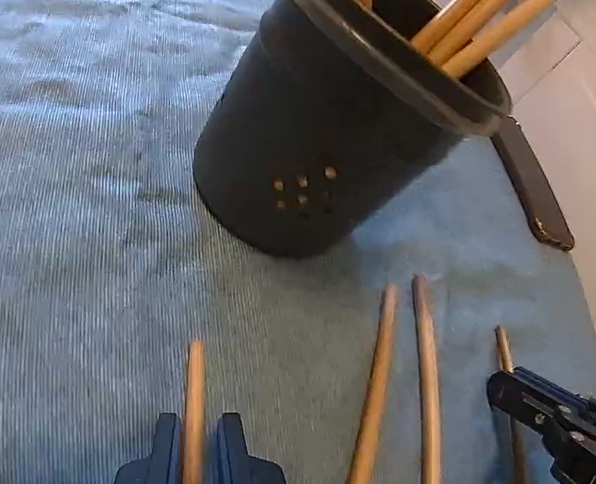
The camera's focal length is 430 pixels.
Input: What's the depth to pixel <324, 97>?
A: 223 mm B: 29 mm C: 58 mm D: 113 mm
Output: D: 113 mm
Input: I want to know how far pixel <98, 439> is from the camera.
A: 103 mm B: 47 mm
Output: A: 103 mm
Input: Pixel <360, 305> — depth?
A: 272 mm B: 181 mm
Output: B: 181 mm
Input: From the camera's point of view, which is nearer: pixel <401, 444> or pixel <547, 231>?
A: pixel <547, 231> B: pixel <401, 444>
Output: B: pixel <401, 444>
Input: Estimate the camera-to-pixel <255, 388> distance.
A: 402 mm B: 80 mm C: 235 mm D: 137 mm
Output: D: 137 mm
